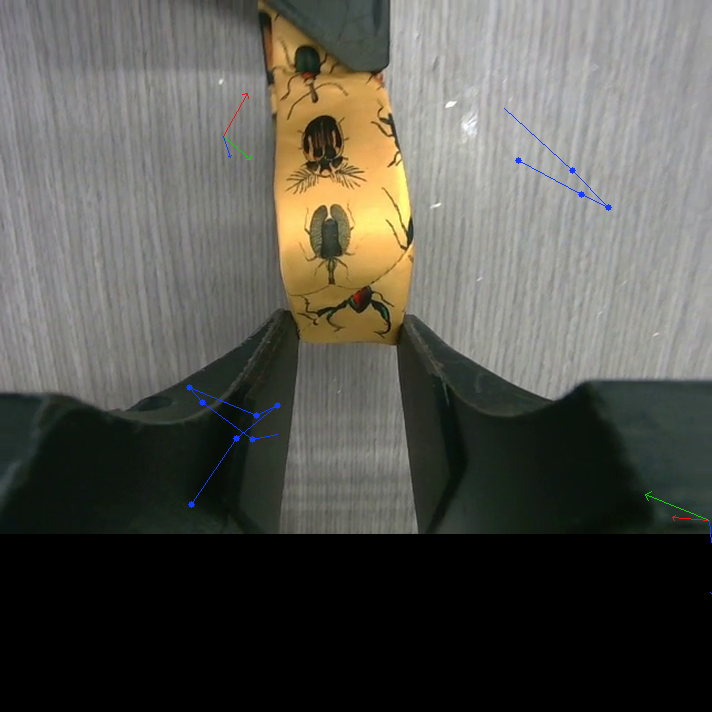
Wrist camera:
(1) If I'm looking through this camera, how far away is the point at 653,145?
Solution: 15.2 cm
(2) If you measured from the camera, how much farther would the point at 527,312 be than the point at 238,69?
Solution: 2.2 cm
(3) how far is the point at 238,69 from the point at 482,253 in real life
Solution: 10.7 cm
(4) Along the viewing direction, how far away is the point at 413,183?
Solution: 15.5 cm
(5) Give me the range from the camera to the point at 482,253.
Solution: 16.2 cm
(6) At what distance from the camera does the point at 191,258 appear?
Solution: 16.2 cm
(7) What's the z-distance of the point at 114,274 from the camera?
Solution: 16.3 cm
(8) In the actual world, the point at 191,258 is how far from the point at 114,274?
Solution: 3.1 cm
